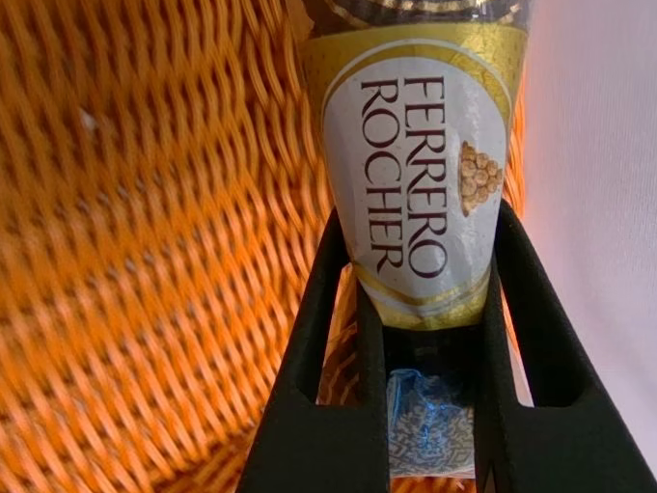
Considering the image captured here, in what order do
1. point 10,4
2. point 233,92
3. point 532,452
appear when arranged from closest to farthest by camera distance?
point 532,452
point 10,4
point 233,92

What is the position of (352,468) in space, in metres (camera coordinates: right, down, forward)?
(0.003, 0.025, 0.071)

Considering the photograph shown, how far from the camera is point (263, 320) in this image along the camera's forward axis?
9.09 inches

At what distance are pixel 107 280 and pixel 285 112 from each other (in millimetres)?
80

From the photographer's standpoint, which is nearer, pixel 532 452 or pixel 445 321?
pixel 532 452

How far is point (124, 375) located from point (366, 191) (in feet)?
0.449

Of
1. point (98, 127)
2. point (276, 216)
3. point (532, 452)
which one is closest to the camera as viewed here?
point (532, 452)

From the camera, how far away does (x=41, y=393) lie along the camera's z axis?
0.587 ft

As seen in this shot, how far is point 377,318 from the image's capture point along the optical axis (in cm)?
9.4

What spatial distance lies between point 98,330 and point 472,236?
13.3cm

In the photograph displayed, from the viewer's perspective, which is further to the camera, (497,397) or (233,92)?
(233,92)

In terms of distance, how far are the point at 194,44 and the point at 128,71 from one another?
0.022 meters

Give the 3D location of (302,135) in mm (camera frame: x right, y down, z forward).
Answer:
(-9, -39, 222)

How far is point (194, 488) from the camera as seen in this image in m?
0.219

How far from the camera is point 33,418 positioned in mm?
179

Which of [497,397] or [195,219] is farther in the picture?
[195,219]

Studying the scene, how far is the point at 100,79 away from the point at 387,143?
113 mm

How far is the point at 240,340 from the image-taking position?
0.226 metres

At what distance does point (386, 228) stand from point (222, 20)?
0.412 feet

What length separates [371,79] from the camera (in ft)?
0.259

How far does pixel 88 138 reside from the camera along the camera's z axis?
0.170 metres

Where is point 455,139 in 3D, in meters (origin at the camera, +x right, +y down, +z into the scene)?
(0.017, -0.014, 0.081)

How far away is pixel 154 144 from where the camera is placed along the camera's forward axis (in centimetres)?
18.4
